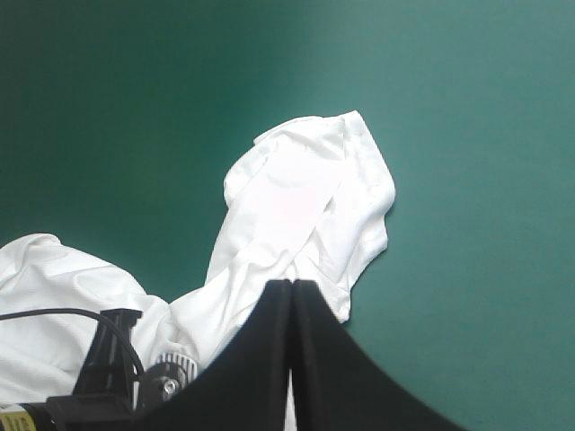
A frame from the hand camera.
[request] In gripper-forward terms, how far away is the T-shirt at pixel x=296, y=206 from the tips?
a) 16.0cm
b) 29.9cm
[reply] b
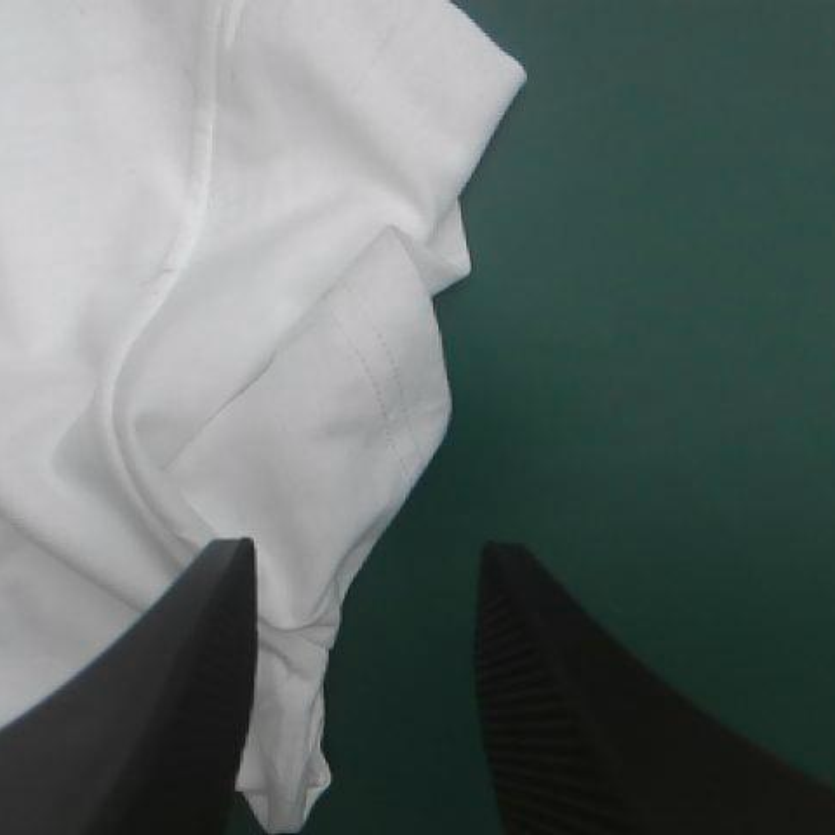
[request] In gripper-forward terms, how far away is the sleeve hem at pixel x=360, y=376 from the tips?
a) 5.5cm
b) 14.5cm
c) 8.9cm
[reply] c
